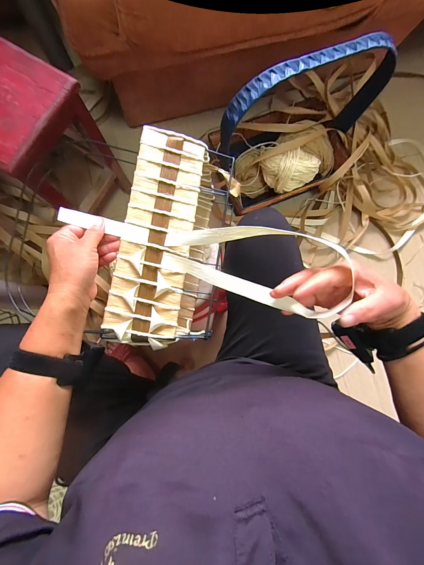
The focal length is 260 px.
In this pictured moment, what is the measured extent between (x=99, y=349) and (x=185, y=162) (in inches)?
12.23

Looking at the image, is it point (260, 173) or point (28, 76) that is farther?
point (260, 173)

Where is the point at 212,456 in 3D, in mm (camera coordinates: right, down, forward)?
(1, 147, 223)

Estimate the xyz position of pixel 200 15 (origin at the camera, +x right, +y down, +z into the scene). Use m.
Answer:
(-0.022, -0.525, 0.516)

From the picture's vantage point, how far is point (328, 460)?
0.675 ft

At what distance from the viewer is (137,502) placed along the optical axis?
20.1 centimetres

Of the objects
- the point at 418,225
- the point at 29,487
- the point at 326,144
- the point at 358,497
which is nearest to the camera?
the point at 358,497

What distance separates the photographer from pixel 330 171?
2.962 feet

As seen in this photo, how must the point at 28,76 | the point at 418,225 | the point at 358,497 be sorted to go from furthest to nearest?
1. the point at 418,225
2. the point at 28,76
3. the point at 358,497

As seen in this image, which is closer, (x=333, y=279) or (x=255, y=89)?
(x=333, y=279)

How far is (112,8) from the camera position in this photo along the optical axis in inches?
20.05

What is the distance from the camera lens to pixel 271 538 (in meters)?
0.171

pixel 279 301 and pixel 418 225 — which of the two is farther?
pixel 418 225

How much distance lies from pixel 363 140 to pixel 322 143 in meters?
0.144

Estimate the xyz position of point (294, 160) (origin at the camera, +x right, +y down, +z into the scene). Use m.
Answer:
(0.234, -0.346, 0.744)

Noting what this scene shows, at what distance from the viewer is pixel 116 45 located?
1.805 feet

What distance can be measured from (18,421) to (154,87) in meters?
0.860

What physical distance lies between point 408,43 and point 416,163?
0.532 m

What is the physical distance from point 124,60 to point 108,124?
0.402 m

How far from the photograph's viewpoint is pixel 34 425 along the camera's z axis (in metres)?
0.278

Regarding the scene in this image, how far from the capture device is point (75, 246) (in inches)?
13.11

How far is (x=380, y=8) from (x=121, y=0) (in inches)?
24.88

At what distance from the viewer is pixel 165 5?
49.0 centimetres
